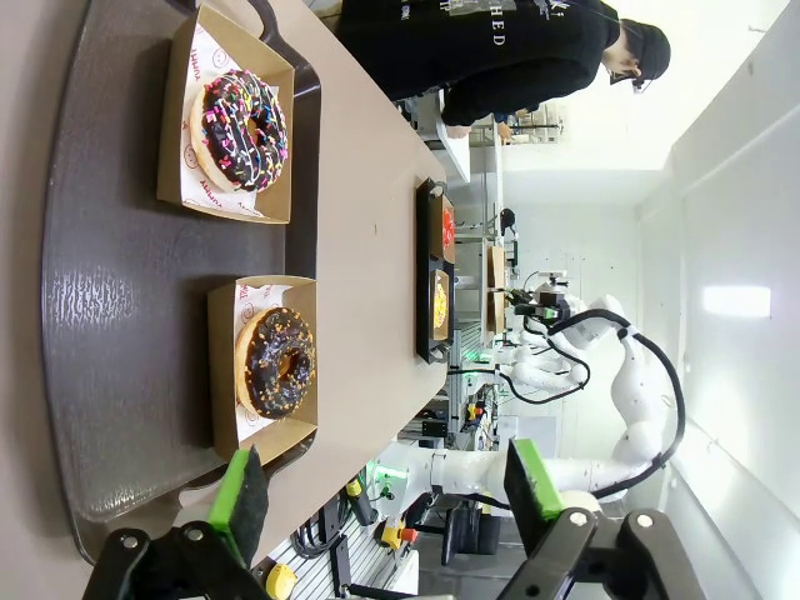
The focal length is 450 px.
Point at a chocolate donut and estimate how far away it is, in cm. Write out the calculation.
Position in the image: (276, 353)
Edges: (275, 309), (275, 418)
Size in the image = 418 - 309 = 109 px
Real size ≈ 8.9 cm
Depth = focal length · real size / size in the image = 450 · 8.9 / 109 = 36.7 cm
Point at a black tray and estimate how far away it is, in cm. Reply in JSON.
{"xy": [131, 261], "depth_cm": 24.5}
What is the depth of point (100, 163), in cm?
21.5
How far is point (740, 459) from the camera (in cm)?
224.0
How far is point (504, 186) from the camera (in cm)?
451.4
